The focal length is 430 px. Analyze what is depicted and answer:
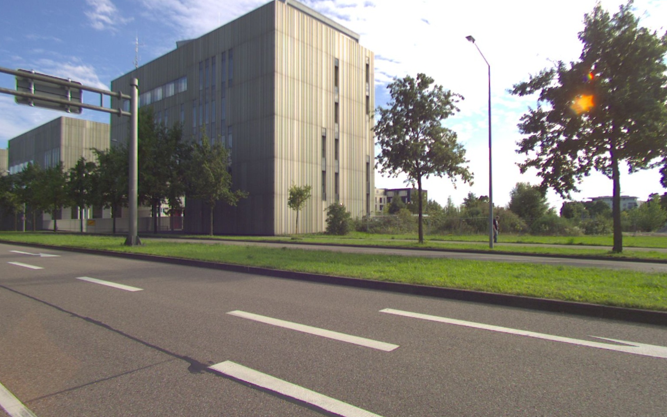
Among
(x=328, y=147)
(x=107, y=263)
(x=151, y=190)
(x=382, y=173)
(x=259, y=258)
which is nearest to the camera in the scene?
(x=259, y=258)

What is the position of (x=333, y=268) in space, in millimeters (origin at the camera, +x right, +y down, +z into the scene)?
(-1, 1368, 10025)

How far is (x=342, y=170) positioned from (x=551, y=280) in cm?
4412

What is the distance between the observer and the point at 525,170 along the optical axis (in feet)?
73.5

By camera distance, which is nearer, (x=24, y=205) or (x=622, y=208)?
(x=622, y=208)

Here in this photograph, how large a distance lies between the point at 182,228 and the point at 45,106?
127 ft

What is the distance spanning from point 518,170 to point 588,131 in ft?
12.3

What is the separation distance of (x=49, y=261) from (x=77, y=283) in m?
6.80

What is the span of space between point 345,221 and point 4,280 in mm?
34489

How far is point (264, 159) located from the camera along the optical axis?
4389 centimetres

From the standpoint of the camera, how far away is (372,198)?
185 feet

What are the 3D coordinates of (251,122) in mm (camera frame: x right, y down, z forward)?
(-8655, -8813, 45455)

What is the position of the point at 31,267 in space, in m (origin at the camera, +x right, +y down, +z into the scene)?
(-9.07, 1.74, 12.74)

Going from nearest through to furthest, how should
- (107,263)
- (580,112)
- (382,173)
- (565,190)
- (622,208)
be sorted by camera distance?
(107,263) < (580,112) < (622,208) < (565,190) < (382,173)

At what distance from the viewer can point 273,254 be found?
14141 millimetres

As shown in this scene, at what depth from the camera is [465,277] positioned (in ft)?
27.8

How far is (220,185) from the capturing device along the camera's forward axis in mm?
36702

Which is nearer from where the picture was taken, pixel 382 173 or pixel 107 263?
pixel 107 263

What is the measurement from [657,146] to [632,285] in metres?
13.3

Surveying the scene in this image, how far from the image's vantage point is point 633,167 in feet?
66.9

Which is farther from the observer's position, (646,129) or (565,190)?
(565,190)

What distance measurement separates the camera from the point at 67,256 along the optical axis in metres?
16.6

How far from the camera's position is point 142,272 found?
11267mm
